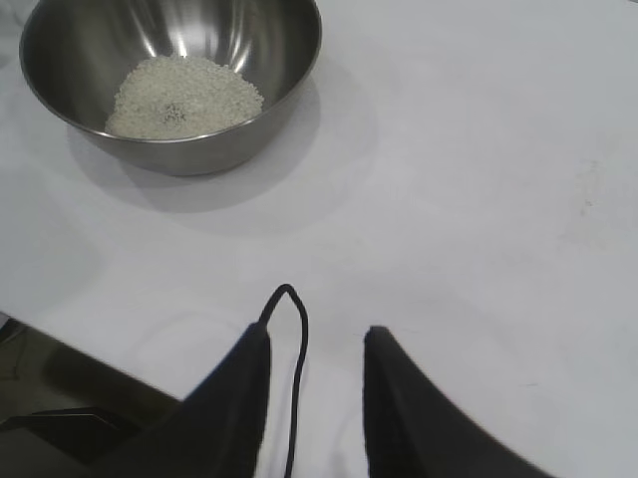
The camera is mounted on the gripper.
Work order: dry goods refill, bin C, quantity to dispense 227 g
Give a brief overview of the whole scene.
A grey bowl holding small white grains sits at the upper left of a white tabletop. Two dark gripper fingers reach in from the bottom, with a thin black cable near them. Most of the right side of the table is empty.
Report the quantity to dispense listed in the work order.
The quantity to dispense is 227 g.
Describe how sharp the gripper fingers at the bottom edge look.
Blurry and out of focus.
I need the actual distance from the surface at 163,221 to the rice container @ 270,60, not the on-screen one. Measure in millimeters. Roughly is fine.
133
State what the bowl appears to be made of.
It appears to be made of metal, likely stainless steel.
